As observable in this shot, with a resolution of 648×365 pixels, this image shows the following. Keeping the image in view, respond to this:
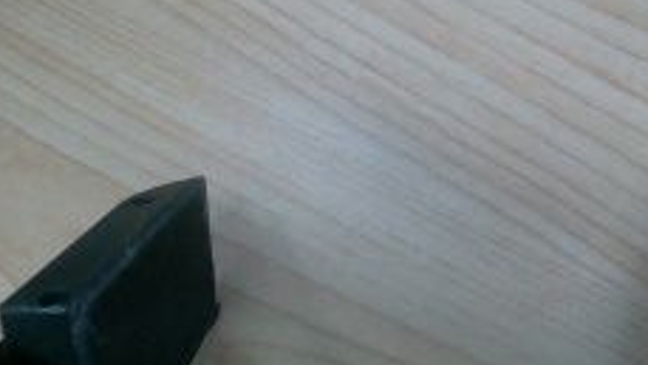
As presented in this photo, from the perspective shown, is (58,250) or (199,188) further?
(58,250)

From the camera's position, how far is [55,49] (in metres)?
0.135

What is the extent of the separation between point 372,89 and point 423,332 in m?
0.049

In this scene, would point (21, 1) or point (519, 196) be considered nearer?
point (519, 196)

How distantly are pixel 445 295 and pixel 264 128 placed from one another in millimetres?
47

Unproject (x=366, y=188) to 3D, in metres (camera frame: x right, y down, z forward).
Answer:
(0.008, 0.001, 0.111)

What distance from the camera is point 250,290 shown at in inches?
4.12

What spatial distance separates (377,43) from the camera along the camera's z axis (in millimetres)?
127

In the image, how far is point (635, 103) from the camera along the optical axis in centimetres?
11.4

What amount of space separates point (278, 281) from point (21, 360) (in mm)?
47

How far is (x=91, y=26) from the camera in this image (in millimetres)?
137

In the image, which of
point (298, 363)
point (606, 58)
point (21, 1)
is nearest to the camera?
point (298, 363)

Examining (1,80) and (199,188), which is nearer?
(199,188)

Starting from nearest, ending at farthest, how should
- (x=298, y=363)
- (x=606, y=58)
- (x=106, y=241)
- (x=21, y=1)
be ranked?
(x=106, y=241) < (x=298, y=363) < (x=606, y=58) < (x=21, y=1)

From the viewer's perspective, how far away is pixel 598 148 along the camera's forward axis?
0.361 ft

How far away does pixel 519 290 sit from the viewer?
99mm

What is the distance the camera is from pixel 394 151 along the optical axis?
11.4 cm

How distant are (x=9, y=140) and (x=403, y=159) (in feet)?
0.247

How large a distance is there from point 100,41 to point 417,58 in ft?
0.218

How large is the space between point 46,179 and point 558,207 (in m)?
0.094

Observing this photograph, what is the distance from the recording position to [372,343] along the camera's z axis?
3.85 inches

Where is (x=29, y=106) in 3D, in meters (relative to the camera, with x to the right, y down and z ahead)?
(-0.057, -0.015, 0.128)

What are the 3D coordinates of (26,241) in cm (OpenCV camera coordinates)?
(-5.1, 1.0, 11.4)
